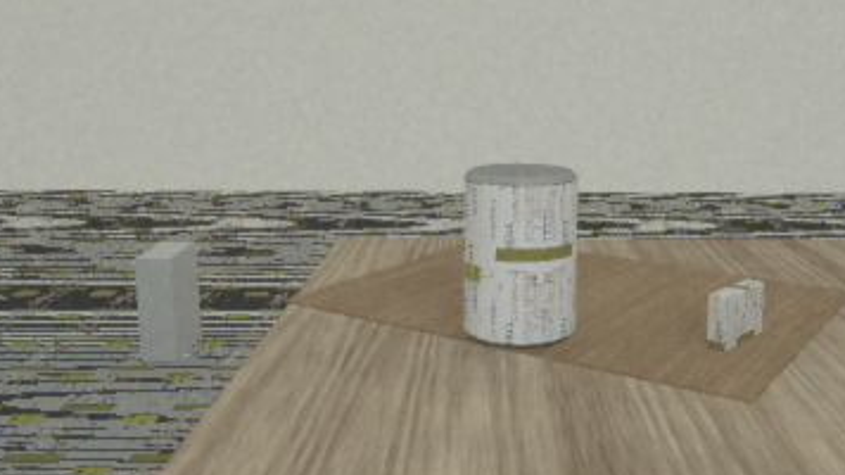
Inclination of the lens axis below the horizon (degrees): 12
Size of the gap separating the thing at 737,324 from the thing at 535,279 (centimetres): 8.6
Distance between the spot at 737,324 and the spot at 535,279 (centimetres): 13.4
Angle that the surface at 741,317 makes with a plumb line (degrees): 0
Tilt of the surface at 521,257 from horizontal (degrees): 90
